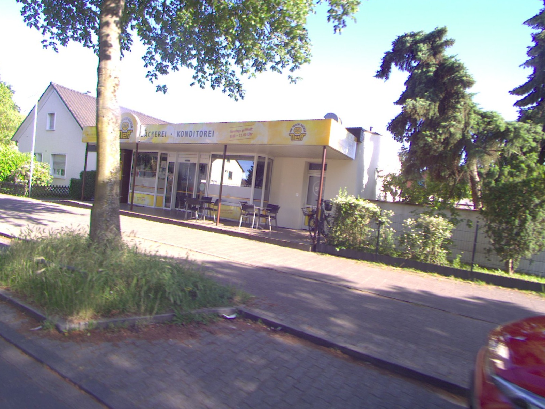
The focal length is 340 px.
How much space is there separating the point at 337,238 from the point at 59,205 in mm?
12926

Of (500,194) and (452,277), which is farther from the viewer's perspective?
(500,194)

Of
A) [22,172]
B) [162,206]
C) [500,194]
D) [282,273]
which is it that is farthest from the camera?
[22,172]

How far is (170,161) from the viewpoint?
604 inches

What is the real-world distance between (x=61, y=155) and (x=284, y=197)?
16.4m

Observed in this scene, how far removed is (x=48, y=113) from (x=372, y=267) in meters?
23.2

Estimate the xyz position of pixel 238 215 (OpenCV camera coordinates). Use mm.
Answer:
(-1316, 417, 12984)

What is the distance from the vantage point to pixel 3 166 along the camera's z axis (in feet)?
65.1

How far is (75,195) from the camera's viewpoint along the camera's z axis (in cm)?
1733

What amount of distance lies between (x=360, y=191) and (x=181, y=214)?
7486mm

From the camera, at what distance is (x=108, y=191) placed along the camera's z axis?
4.92 meters

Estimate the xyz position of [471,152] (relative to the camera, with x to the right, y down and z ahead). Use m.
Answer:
(5.22, -1.31, 9.02)

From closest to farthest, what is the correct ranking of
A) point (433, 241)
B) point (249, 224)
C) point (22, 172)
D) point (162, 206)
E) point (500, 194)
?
point (500, 194)
point (433, 241)
point (249, 224)
point (162, 206)
point (22, 172)

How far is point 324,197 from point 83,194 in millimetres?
11111

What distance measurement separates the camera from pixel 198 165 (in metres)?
14.4

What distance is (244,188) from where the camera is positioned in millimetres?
12896

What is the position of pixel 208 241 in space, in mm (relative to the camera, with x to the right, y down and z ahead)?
(-1742, 981, 9087)

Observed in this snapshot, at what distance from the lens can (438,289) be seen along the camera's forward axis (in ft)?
21.3

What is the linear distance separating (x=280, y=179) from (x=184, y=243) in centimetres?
552

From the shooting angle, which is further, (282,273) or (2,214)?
(2,214)

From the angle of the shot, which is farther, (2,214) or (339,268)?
(2,214)

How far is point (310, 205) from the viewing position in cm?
1267

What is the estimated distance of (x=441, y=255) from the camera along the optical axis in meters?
8.04
